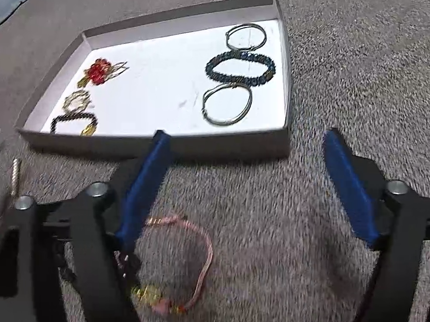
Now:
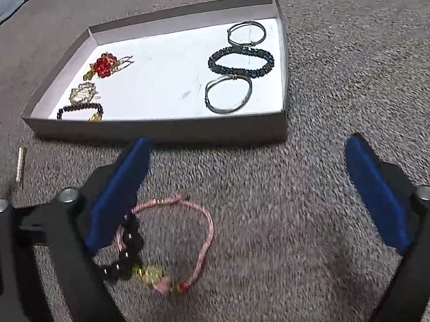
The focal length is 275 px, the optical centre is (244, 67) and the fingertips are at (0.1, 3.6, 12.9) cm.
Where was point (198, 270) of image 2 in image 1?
[198, 292]
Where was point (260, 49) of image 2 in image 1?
[260, 54]
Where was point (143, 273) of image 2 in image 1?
[142, 294]
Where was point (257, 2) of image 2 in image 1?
[257, 3]
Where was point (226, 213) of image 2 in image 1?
[225, 235]
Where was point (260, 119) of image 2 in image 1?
[261, 132]
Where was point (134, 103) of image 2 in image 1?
[129, 113]
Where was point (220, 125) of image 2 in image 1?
[218, 138]
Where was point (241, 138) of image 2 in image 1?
[242, 152]
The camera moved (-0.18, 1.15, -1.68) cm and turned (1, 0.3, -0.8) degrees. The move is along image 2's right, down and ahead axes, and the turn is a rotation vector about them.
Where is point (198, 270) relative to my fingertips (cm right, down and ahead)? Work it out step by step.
In image 1: (198, 292)
Lens distortion: too large to triangulate
Depth ~ 14.3 cm
Right of the camera ~ -3.0 cm
Down from the camera ~ 13.5 cm
Offset = (right, down, depth) - fingertips = (-3.0, 13.5, 14.3) - (0.1, 3.6, 12.9) = (-3.1, 9.9, 1.4) cm
Between the fingers? no
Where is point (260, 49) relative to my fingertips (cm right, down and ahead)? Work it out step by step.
In image 1: (260, 54)
Lens distortion: small
With the camera's turn undone = (260, 54) rotated by (-1, -0.3, 0.8) degrees = (259, 59)
Shift in y = 59 - 49 = 10 px
Pixels from centre = 59 - 67 = -8 px
Depth = (focal length * move down - pixels from centre * move ahead) / shift = (275 * 1.15 - (-8) * (-1.68)) / 10 = (316.25 - 13.44) / 10 = 302.81 / 10 = 30.3 cm
Right of the camera = (x - centre x) * depth / focal length = (260 - 244) * 30.3 / 275 = 1.8 cm
Down from the camera = (y - centre y) * depth / focal length = (49 - 67) * 30.3 / 275 = -2.0 cm
Offset = (right, down, depth) - fingertips = (1.8, -2.0, 30.3) - (0.1, 3.6, 12.9) = (1.7, -5.6, 17.4) cm
Between the fingers? no
